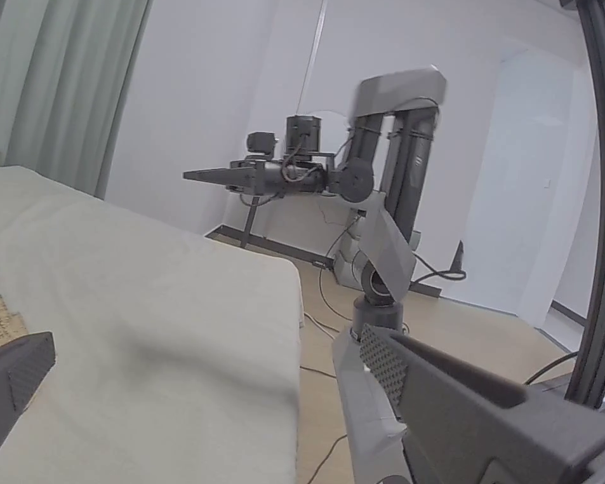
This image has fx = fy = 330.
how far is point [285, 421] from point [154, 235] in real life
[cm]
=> Close to 82.9 centimetres.
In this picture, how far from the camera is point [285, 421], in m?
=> Estimated at 0.523 metres.
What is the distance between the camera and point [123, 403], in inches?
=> Looks like 16.2 inches.
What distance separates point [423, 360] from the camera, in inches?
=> It's about 3.2 inches away.
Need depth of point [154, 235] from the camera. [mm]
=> Close to 1103 millimetres.
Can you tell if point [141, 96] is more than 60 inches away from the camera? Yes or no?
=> yes
